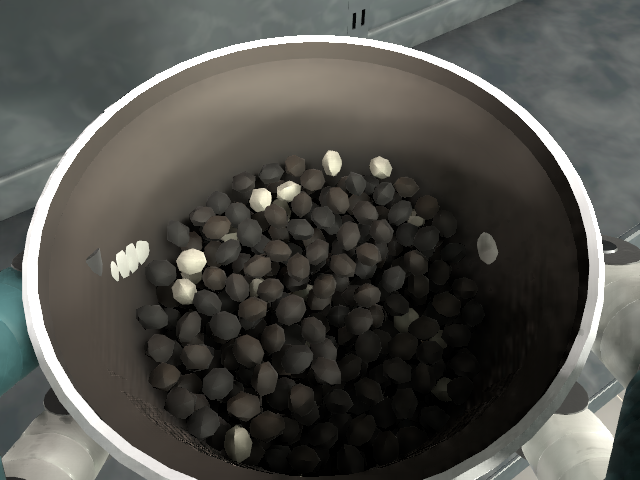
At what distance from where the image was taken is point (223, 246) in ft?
0.407

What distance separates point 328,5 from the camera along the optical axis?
0.417m

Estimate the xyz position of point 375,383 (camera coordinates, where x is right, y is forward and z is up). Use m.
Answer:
(0.012, 0.111, -0.032)

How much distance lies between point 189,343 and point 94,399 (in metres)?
0.040

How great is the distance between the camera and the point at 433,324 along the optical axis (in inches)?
4.70

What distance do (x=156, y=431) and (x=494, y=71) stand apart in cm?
49.1

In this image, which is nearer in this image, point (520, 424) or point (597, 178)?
point (520, 424)

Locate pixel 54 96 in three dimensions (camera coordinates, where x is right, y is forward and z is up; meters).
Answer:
(-0.181, 0.345, 0.098)

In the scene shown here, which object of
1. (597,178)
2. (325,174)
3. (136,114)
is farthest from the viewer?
(597,178)

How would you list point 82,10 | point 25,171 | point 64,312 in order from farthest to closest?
point 25,171, point 82,10, point 64,312

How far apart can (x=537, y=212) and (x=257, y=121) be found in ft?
0.237

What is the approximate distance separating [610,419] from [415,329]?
3.723 feet

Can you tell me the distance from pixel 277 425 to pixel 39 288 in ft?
0.165

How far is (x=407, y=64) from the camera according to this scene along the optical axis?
121mm

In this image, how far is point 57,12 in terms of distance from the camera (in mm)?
309

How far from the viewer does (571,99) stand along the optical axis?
46.4cm

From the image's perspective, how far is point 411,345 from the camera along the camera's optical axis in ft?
0.385

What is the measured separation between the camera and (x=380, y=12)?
45.5 cm

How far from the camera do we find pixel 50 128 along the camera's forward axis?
1.182 ft

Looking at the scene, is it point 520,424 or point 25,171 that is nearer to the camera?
point 520,424

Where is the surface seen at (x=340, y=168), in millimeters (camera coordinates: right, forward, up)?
(6, 138, 20)

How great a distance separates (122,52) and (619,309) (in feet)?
1.157

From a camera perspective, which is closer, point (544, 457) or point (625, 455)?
point (625, 455)
